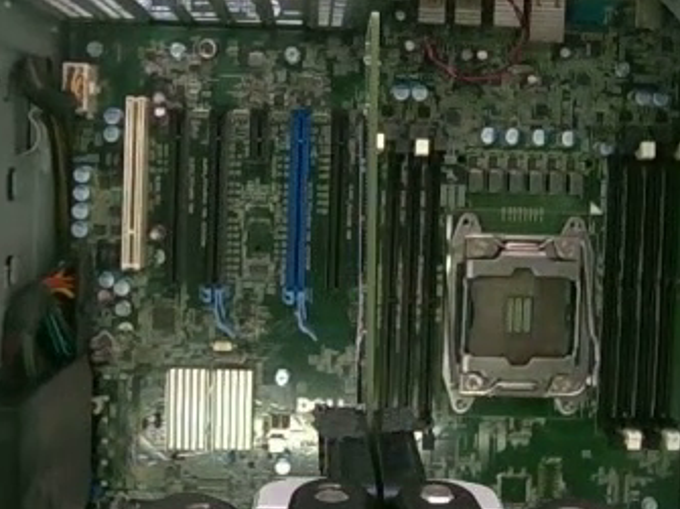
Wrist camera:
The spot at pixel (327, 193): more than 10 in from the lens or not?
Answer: yes
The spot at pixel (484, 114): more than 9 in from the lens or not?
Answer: yes
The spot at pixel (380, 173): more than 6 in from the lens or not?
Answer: yes
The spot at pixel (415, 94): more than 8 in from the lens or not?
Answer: yes
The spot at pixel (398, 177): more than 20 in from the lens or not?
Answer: no
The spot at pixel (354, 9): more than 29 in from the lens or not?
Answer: no
